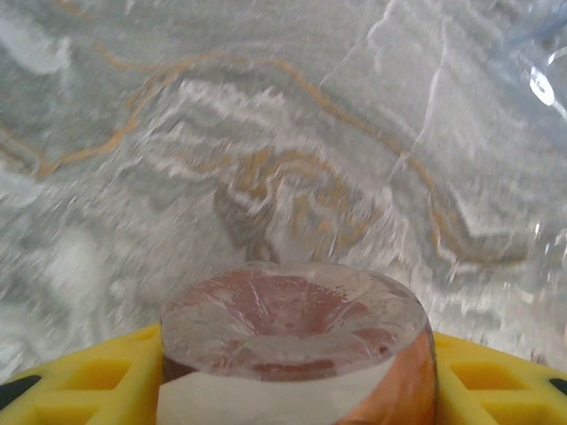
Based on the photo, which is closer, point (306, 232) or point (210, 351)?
point (210, 351)

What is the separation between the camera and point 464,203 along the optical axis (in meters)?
0.127

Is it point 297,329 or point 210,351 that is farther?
point 297,329

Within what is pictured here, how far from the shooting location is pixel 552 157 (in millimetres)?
133

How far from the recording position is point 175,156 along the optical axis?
0.360ft

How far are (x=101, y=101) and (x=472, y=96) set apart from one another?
0.128 m

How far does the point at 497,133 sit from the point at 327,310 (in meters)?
0.100

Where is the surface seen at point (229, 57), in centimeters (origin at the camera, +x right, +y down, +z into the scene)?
(-1.9, -5.1, 11.3)

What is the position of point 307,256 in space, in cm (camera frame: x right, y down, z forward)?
(0.7, 1.4, 11.6)

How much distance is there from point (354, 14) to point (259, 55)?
1.49 inches

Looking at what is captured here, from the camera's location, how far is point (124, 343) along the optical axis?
77mm

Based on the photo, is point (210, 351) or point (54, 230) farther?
point (54, 230)

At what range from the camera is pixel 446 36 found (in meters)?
0.127

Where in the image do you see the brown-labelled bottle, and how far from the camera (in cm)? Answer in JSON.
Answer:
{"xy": [298, 354], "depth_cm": 5.8}

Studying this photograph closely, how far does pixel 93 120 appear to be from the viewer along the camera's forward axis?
0.106 m

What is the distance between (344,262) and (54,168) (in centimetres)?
9.6

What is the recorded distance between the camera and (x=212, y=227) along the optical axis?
0.365ft

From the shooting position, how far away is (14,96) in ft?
0.335

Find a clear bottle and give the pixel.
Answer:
(545, 80)

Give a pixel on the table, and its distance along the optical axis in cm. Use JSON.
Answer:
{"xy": [266, 133], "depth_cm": 11.5}
